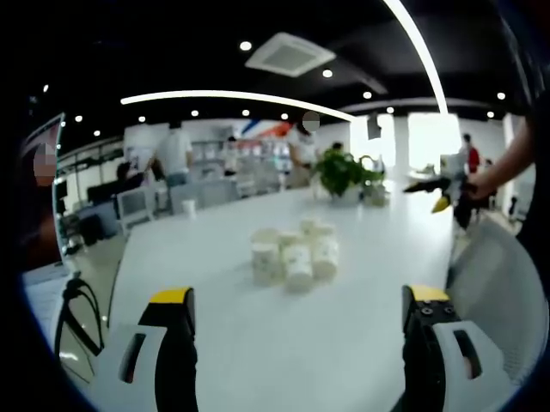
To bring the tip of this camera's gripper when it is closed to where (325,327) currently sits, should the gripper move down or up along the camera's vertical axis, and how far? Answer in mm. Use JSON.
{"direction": "down", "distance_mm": 138}

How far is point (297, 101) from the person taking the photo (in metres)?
4.193

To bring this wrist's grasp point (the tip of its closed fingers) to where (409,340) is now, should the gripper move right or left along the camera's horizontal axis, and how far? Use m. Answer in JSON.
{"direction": "right", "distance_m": 0.061}

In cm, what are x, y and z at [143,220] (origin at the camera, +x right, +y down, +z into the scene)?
(-170.9, 10.8, 156.1)

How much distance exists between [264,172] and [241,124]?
121.21 inches

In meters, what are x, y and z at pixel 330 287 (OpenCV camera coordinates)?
(0.075, 0.159, 0.347)

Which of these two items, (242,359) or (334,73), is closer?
(242,359)

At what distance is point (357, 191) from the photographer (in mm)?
958

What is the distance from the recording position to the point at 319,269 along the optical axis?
1.228ft

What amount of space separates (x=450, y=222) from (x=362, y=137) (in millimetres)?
5117

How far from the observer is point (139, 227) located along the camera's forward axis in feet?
2.479

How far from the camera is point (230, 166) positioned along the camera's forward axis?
418.7 centimetres

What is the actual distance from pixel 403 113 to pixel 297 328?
5.717 meters

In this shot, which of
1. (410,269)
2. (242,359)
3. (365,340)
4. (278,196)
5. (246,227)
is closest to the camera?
(242,359)

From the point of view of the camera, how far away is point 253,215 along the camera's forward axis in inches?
34.42

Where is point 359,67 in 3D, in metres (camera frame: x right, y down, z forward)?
(1.252, -2.736, 2.526)

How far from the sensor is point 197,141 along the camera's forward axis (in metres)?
4.262

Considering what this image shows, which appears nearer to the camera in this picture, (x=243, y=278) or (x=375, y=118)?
(x=243, y=278)

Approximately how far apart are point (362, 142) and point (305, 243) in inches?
214.34

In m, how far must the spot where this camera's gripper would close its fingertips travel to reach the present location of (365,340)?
0.202

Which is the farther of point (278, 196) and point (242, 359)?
point (278, 196)

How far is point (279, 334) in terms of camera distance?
0.786ft

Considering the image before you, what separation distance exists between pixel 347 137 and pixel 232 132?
11.510 ft

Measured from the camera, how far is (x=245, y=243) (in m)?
0.573

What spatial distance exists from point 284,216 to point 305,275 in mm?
518

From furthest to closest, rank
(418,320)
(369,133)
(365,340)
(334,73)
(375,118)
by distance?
(334,73) > (369,133) > (375,118) > (365,340) > (418,320)

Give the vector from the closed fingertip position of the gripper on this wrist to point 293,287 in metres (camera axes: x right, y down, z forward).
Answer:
(0.002, 0.104, 0.222)
